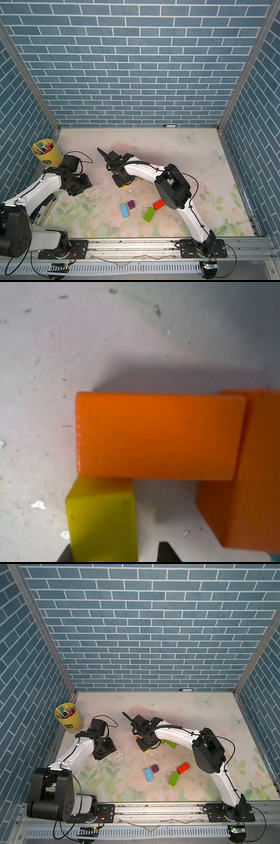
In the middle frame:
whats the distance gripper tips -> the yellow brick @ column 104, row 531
about 25 mm
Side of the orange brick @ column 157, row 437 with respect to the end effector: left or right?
right
